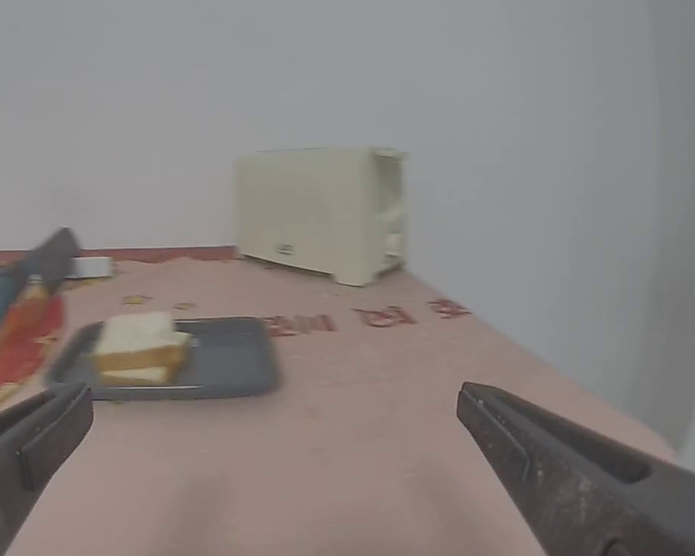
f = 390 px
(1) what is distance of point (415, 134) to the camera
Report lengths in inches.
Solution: Approx. 26.3 inches.
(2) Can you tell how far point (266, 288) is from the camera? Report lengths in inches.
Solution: Approx. 18.4 inches.
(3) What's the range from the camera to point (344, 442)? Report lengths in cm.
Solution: Approx. 23.1 centimetres.
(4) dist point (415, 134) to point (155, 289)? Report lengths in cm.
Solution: Approx. 50.3 centimetres.
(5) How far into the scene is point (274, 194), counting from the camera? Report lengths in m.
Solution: Approx. 0.479 metres.
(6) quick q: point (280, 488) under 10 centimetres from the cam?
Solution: No.
